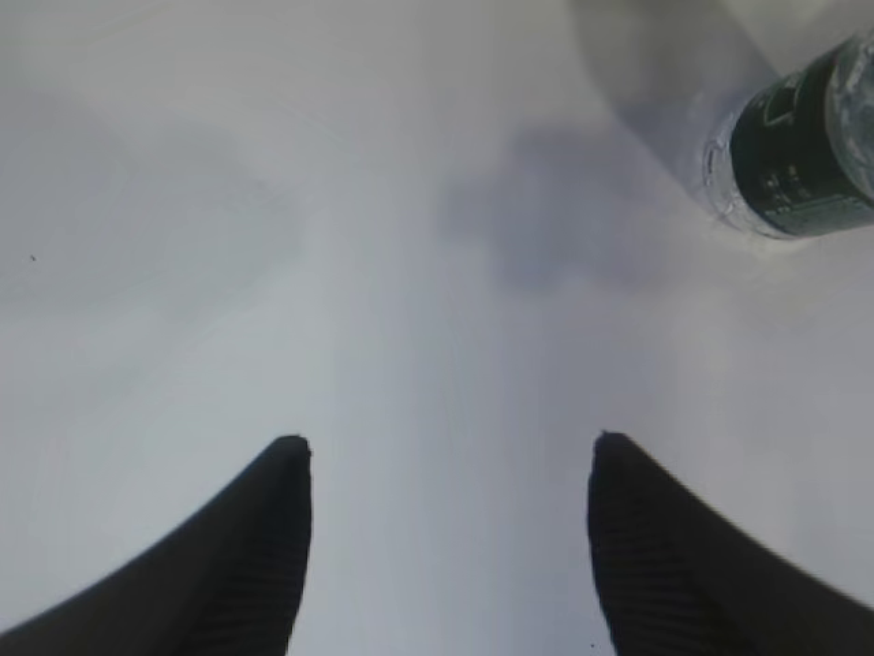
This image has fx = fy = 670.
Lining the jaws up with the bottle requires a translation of 10.7 cm right and 3.9 cm up.
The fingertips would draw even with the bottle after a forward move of 11.4 cm.
